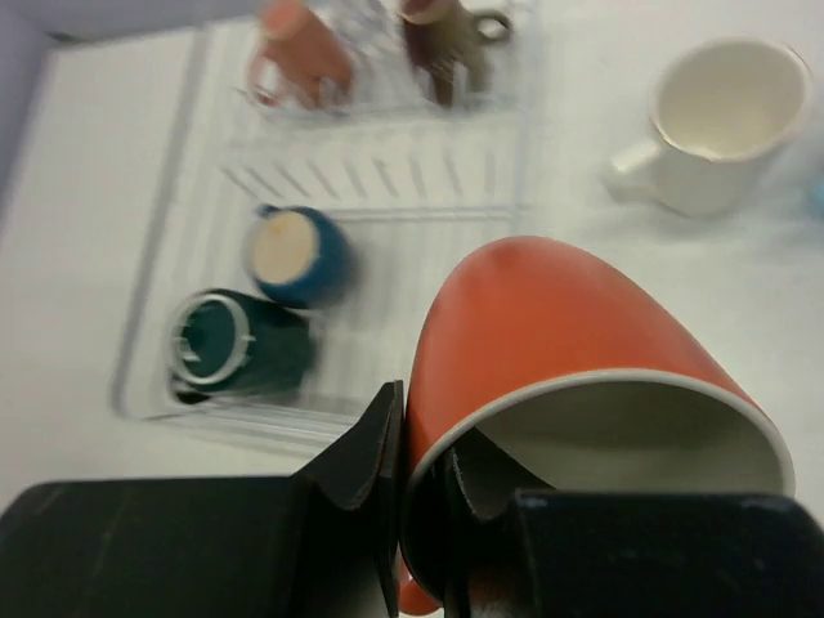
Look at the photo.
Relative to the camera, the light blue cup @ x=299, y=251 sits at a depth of 39.6 cm.
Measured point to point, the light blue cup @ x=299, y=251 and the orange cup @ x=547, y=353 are 32.9 cm apart.
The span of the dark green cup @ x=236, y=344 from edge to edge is 11.3 cm.
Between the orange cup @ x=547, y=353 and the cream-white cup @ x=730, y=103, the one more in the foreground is the orange cup.
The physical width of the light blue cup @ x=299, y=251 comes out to 8.5 cm.
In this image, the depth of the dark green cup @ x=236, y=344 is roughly 37.0 cm.
